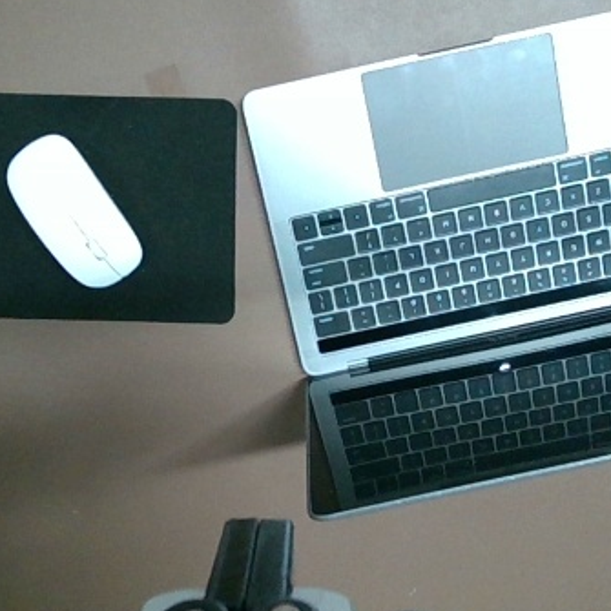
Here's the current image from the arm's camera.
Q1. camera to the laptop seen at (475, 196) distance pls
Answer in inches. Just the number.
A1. 19.8

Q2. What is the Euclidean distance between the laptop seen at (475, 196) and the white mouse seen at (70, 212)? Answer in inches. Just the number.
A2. 11.2

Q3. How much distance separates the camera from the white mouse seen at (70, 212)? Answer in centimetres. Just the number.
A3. 48.5

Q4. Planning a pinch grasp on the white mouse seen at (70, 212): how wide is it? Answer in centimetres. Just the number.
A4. 5.5

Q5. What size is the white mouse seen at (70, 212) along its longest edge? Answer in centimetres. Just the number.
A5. 11.0

